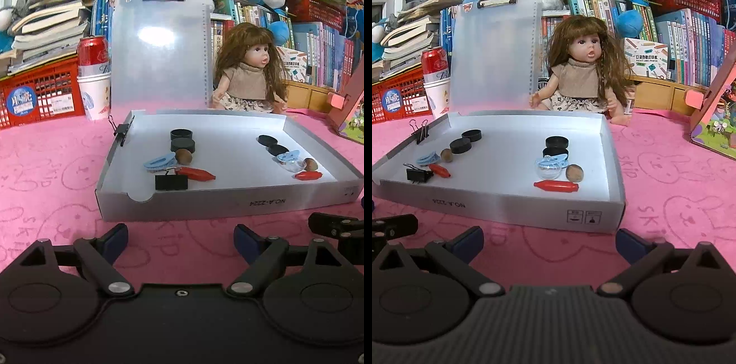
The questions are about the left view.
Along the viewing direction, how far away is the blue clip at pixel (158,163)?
Approximately 24.0 cm
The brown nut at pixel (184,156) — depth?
Approximately 25.1 cm
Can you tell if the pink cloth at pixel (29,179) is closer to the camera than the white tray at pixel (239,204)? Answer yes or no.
No
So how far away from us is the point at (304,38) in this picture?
Approximately 44.1 cm
